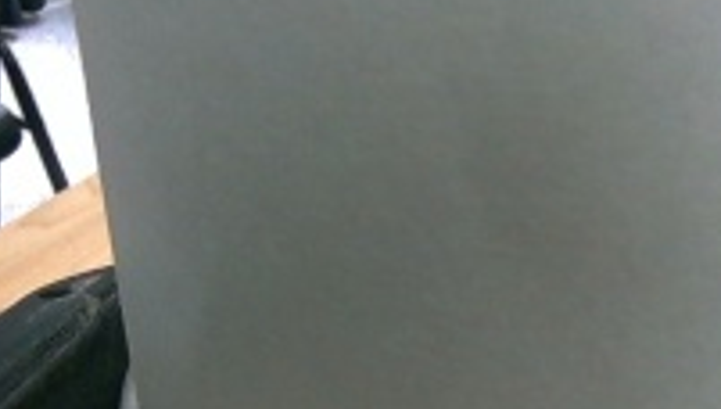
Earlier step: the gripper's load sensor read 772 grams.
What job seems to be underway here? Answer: Can't tell; the view is mostly blocked
Find the distance between the spot at pixel (547, 202) and the camera. No need to be exact. Answer: Roughly 4 centimeters
In this picture, how far from the camera is pixel (532, 134)? No need to be exact. Answer: Roughly 4 centimeters
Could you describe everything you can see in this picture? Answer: A plain, blurry grey surface fills most of the view. Along the left edge there is a strip of light wood, some dark material that looks like fabric below it, and dark slender parts against a pale background above it.
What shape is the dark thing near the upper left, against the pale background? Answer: Long and thin, like a bar
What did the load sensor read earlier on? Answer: 772 grams
What is the distance between the camera and pixel (109, 400)? No need to be exact. Answer: Roughly 8 centimeters
